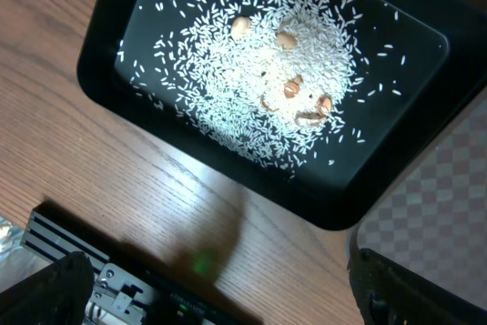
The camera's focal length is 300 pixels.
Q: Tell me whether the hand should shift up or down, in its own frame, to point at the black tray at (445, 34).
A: Shift up.
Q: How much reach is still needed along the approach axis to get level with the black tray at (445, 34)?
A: Looks like 17.1 centimetres.
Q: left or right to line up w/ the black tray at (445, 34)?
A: Right.
